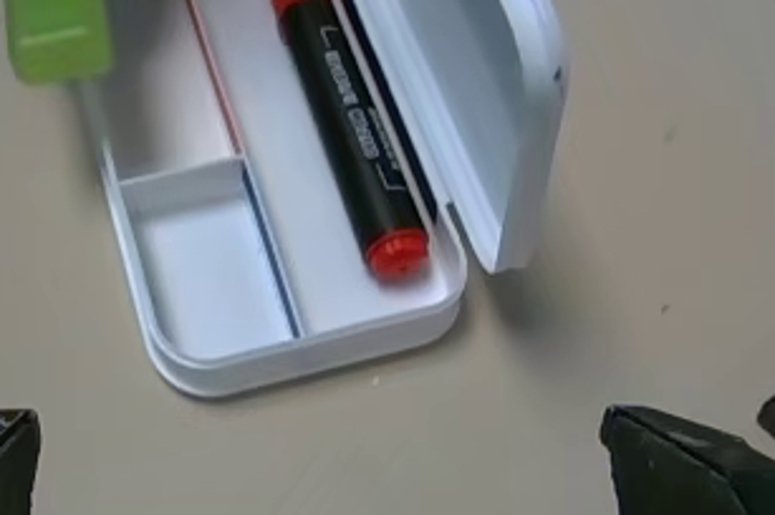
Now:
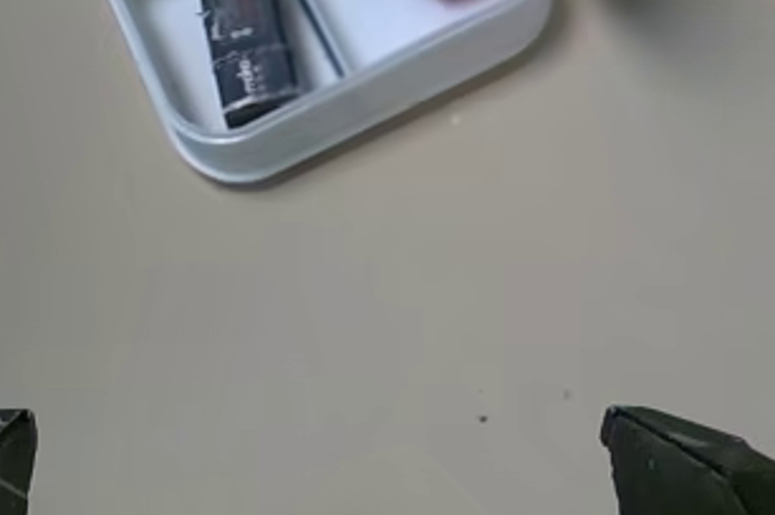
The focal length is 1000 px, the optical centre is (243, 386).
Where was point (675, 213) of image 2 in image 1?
[529, 496]
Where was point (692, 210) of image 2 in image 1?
[542, 497]
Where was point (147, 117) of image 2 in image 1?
[127, 324]
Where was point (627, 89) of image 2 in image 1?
[507, 391]
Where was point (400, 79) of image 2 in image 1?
[341, 347]
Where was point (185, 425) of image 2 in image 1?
out of view
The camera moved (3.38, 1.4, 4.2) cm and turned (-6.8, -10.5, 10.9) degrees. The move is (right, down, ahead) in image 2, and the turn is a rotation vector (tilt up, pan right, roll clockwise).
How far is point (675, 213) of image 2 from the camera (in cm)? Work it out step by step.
Match in image 1: (529, 496)
Lens distortion: small
Without the rotation = (529, 496) rotated by (6.8, 10.5, -10.9) degrees = (744, 303)
Shift in y = 303 - 213 = 90 px
Pixels from centre = 303 - 386 = -83 px
Depth = (focal length · move down - pixels from centre · move ahead) / shift = (1000 · 1.4 - (-83) · 4.2) / 90 = (1400 - (-348.6)) / 90 = 1748.6 / 90 = 19.4 cm
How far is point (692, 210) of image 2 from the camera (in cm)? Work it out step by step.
Match in image 1: (542, 497)
Lens distortion: small
Without the rotation = (542, 497) rotated by (6.8, 10.5, -10.9) degrees = (759, 301)
Shift in y = 301 - 210 = 91 px
Pixels from centre = 301 - 386 = -85 px
Depth = (focal length · move down - pixels from centre · move ahead) / shift = (1000 · 1.4 - (-85) · 4.2) / 91 = (1400 - (-357)) / 91 = 1757 / 91 = 19.3 cm
